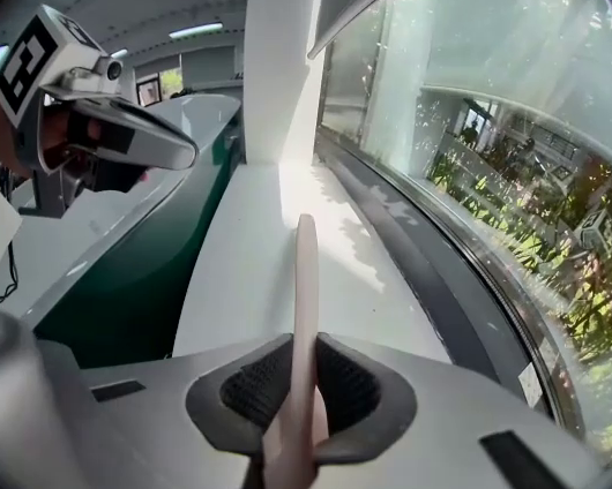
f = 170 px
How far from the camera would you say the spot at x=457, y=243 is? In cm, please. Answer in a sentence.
The spot at x=457, y=243 lies at roughly 21.7cm from the camera.
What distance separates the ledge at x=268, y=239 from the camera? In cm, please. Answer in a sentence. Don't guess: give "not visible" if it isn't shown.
The estimated depth of the ledge at x=268, y=239 from the camera is 26.6cm.
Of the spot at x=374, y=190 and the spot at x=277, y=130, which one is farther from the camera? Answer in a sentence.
Of the pair the spot at x=277, y=130 and the spot at x=374, y=190, the one farther out is the spot at x=277, y=130.
